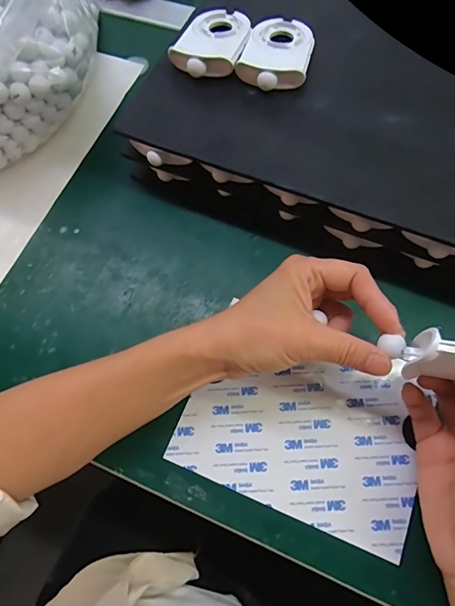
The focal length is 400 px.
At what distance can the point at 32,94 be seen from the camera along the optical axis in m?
0.337

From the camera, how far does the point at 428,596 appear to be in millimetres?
251

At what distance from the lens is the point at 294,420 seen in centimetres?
30.0

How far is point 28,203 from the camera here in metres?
0.382

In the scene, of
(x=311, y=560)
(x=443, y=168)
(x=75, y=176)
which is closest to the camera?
(x=311, y=560)

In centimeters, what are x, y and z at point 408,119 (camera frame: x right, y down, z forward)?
(14.8, -15.0, 32.5)

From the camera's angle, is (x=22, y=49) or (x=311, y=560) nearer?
(x=311, y=560)

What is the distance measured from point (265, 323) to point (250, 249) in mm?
133

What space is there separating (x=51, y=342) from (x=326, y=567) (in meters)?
0.268

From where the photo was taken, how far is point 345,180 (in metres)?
0.305

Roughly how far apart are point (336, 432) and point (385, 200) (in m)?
0.177

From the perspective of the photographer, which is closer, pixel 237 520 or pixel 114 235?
pixel 237 520

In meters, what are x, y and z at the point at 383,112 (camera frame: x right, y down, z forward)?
(0.129, -0.157, 0.329)

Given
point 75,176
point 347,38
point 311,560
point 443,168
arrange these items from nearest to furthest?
point 311,560 → point 443,168 → point 347,38 → point 75,176

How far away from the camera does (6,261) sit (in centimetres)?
36.3

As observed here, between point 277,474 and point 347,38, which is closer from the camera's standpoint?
point 277,474

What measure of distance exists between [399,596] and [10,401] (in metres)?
0.283

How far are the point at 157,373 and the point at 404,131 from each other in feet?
0.885

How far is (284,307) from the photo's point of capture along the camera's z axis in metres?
0.247

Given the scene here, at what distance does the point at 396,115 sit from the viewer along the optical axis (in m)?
0.328

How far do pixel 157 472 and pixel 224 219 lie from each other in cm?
22.3

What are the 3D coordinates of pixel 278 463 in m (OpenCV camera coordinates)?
(0.037, 0.117, 0.289)

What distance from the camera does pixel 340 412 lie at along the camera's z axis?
300mm
